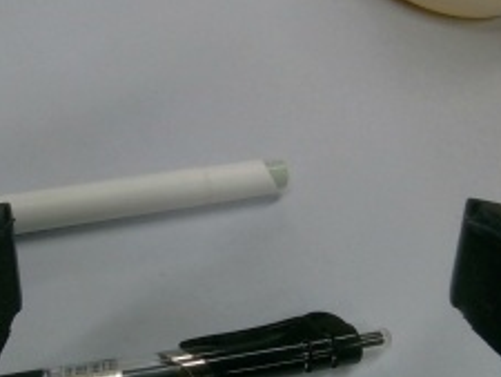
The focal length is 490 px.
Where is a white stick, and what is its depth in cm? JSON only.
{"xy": [50, 206], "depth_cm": 15.0}
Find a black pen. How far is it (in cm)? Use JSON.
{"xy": [203, 362], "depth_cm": 12.9}
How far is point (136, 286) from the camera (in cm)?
14.9
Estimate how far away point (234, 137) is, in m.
0.19
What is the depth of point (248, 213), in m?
0.17
